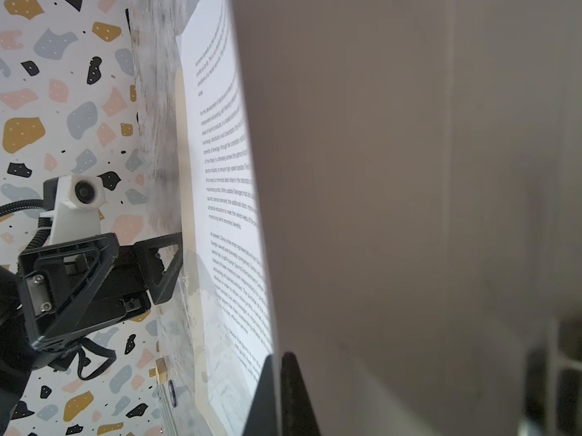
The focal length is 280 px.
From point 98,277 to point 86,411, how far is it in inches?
22.51

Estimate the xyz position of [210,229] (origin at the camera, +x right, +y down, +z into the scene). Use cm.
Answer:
(-5.1, 0.7, 17.5)

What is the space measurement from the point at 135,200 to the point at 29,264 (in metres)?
0.343

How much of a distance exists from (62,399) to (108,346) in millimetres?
118

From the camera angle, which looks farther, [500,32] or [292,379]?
[292,379]

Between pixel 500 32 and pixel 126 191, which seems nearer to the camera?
pixel 500 32

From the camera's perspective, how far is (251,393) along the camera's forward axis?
0.151 metres

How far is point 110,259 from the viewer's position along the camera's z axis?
0.198 metres

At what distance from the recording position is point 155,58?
0.297 m

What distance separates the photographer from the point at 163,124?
0.984 feet

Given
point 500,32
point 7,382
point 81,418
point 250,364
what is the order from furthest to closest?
point 81,418
point 7,382
point 250,364
point 500,32

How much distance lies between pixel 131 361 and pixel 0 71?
543mm

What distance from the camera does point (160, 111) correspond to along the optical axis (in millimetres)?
306

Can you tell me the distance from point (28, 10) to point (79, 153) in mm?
195

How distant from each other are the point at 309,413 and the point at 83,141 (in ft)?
1.814

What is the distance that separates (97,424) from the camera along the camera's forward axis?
1.938 ft

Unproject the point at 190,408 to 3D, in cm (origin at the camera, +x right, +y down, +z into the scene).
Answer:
(-13.0, 23.0, 36.1)

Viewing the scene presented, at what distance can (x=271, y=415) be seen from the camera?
0.226 ft

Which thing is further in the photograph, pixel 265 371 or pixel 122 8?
pixel 122 8

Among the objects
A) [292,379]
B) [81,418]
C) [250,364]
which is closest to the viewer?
[292,379]

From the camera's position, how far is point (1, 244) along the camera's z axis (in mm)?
431

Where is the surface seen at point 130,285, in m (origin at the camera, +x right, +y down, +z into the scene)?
(-0.168, 0.065, 0.285)

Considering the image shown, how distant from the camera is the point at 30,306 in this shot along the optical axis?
196 mm
